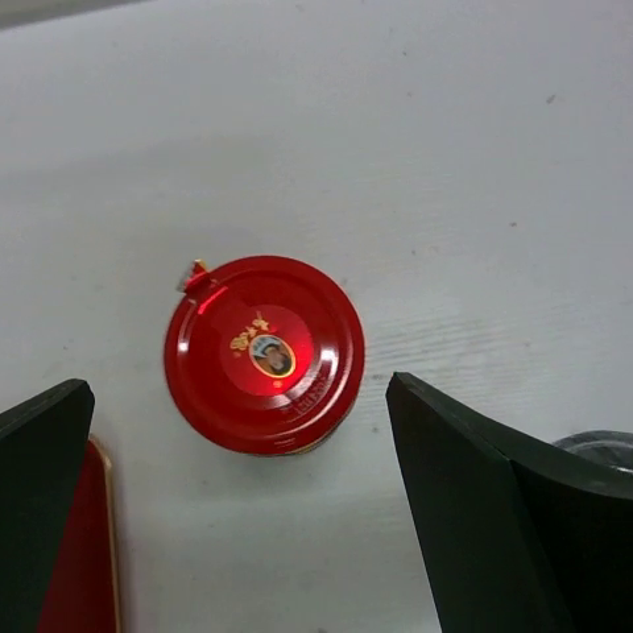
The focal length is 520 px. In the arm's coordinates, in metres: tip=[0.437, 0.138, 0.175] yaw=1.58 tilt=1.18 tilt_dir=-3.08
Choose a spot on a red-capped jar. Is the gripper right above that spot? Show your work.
Red-capped jar: at (263, 339)
Where the gripper would land: (246, 396)
Error right in the image: about 0.006 m
Error up in the image: about 0.018 m
Image right, in the arm's axes = (cos(yaw), sin(yaw)) = (cos(1.58), sin(1.58)) = (-0.009, 1.000)
Image up, in the arm's axes = (-sin(yaw), cos(yaw)) = (-1.000, -0.009)
Move = error right * image right + error up * image up = 0.006 * (-0.009, 1.000) + 0.018 * (-1.000, -0.009) = (-0.018, 0.006) m
Target = tip + move = (0.437, 0.138) + (-0.018, 0.006) = (0.419, 0.144) m
Length of the move = sqrt((-0.018)^2 + 0.006^2) = 0.019 m
Lined up (within 0.02 m)? 0.019 < 0.02, so yes
